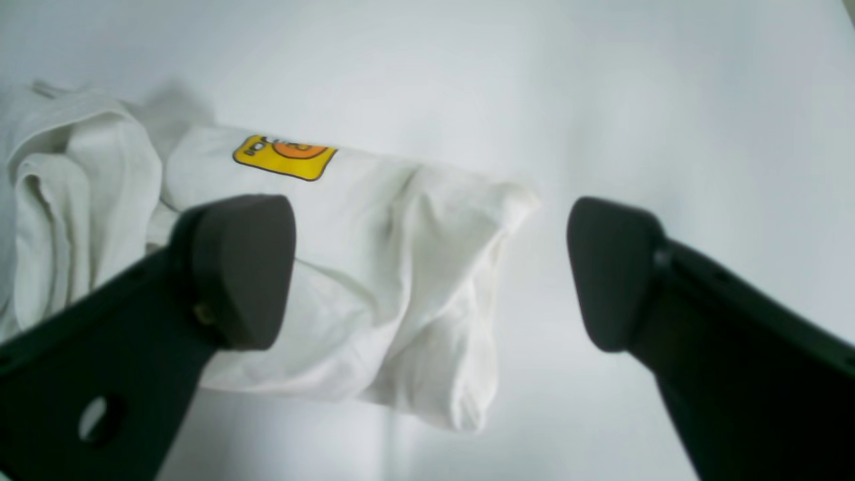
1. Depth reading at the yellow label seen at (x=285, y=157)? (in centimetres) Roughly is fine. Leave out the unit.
30
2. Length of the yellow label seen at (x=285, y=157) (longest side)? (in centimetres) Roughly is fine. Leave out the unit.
8
